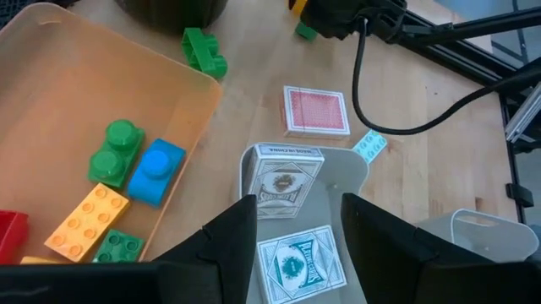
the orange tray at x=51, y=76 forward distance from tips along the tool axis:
8.0 inches
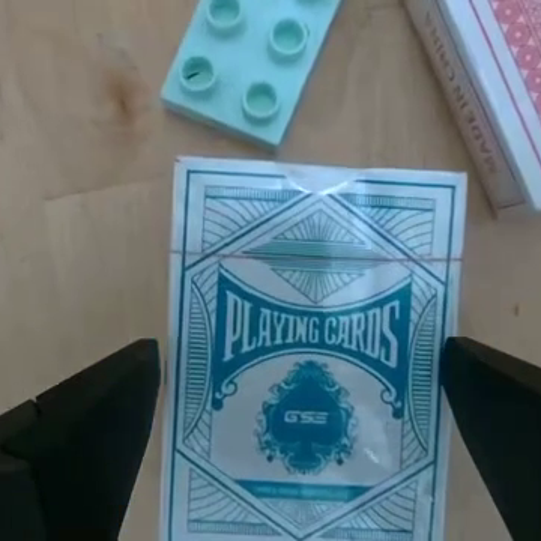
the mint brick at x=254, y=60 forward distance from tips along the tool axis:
1.1 inches
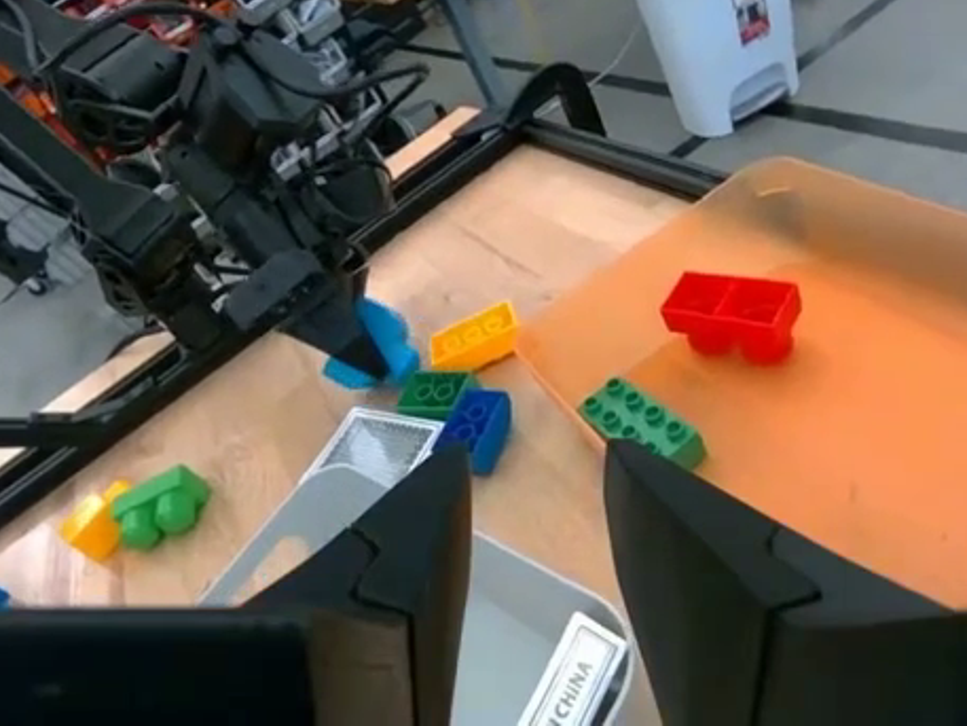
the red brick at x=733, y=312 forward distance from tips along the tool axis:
9.7 inches
